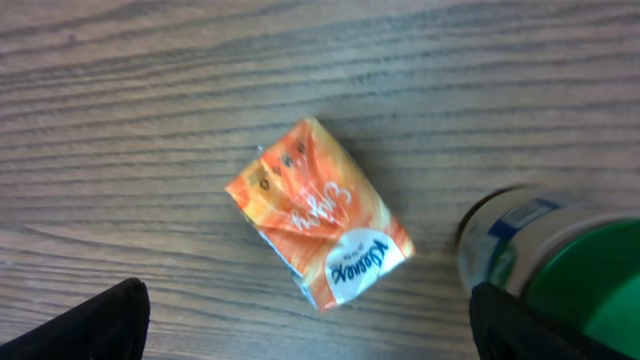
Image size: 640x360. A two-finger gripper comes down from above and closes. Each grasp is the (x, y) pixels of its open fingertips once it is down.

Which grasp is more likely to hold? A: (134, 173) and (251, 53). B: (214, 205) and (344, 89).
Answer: B

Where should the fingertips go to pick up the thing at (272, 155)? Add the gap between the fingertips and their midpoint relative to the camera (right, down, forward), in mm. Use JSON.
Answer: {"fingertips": [[266, 247], [384, 160]], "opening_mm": 72, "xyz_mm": [3, 13, 156]}

